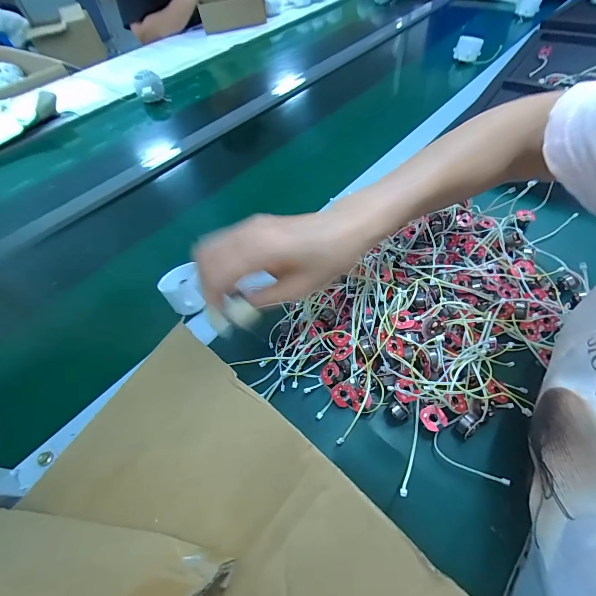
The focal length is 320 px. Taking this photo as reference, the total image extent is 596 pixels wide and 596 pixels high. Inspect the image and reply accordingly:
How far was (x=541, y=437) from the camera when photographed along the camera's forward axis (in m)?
0.204

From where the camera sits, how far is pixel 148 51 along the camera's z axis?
3.367 feet

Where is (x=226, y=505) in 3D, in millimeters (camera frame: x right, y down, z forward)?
(-45, 131, 201)

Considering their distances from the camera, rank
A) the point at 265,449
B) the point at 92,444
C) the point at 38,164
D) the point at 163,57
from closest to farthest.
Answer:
the point at 265,449
the point at 92,444
the point at 38,164
the point at 163,57

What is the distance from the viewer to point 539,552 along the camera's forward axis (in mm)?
161

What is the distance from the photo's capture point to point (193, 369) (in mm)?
249

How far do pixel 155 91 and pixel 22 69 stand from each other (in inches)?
34.43

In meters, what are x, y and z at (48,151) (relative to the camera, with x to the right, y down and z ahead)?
(-0.527, -0.310, 0.672)

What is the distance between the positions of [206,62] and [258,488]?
107.2 centimetres

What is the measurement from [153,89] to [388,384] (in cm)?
80.6

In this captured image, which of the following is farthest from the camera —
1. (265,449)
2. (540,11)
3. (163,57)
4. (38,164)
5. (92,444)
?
(163,57)

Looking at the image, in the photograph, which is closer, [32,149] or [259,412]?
[259,412]

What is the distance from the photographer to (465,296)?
326 mm

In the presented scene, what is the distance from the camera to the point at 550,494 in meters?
0.172

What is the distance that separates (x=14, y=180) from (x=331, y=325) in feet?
2.315

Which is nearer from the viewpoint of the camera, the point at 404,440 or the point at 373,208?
the point at 373,208

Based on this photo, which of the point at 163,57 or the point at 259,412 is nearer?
the point at 259,412

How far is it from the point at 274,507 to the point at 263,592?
0.041m

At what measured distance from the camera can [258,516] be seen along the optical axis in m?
0.197

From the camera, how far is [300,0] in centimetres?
113.4

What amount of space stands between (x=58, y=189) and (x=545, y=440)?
70.4cm

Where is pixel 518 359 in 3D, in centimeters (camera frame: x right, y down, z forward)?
(20.8, 5.8, 30.0)

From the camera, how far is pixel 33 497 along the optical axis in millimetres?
235
